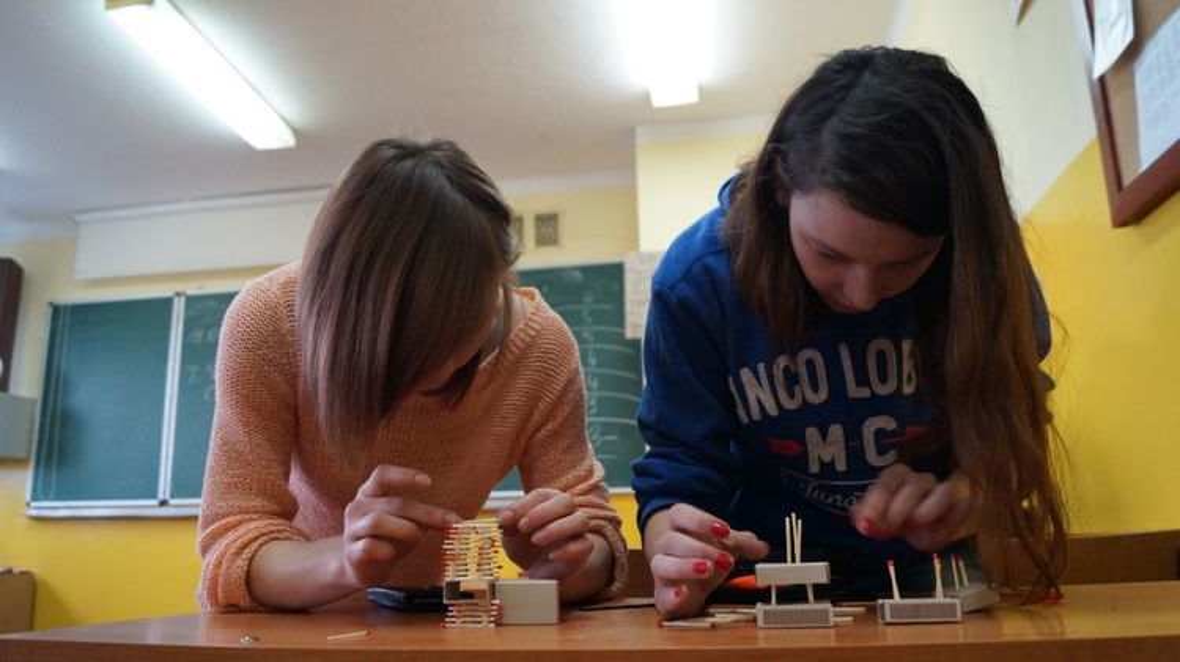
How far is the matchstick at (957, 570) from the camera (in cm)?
71.9
